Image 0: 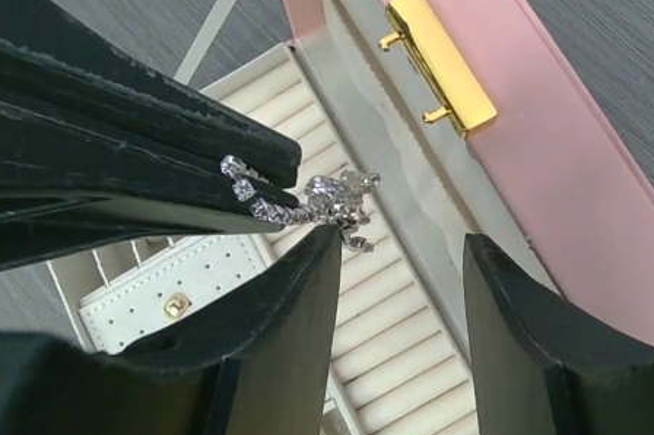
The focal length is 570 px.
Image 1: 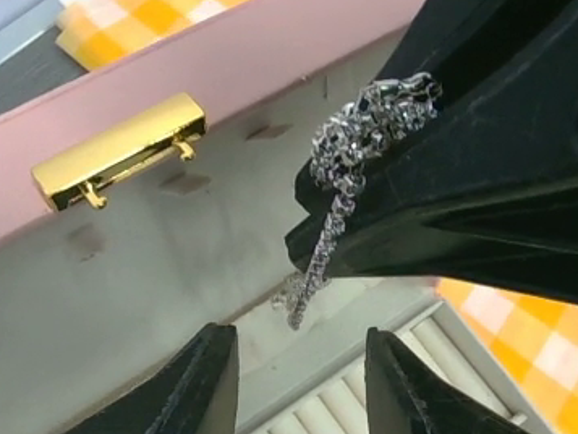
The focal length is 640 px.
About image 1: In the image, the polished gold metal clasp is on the left.
